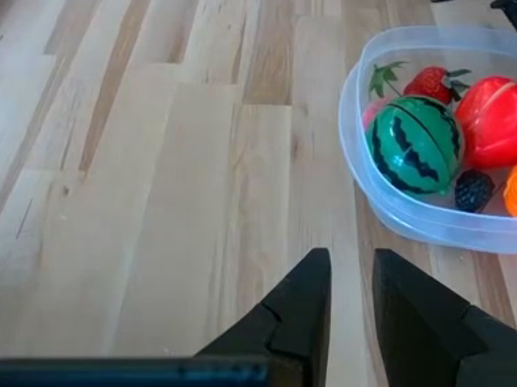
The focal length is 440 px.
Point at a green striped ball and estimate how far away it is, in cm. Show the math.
Position in the image: (415, 142)
Opposite edges: (413, 96), (413, 196)
Apparent size = 196 - 96 = 100 px
Physical size ≈ 5.7 cm
Distance = focal length × physical size / apparent size = 440 × 5.7 / 100 = 25.1 cm
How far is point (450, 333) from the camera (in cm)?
6.5
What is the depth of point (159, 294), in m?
0.246
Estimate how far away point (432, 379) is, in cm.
6.7
